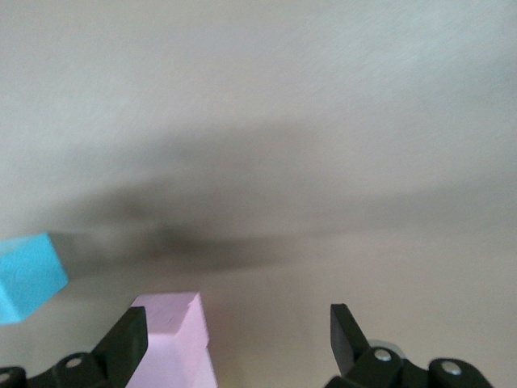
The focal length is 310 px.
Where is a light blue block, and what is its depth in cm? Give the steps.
Position in the image: (33, 275)
Edge pixels: (33, 235), (33, 309)
Span in pixels = 309 - 235 = 74 px
True span: about 6.6 cm
Distance = focal length * true span / span in pixels = 310 * 6.6 / 74 = 27.6 cm
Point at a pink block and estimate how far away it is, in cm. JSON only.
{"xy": [171, 361], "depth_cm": 24.7}
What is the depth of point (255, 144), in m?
0.252
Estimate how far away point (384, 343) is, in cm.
29.8
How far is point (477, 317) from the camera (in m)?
0.279
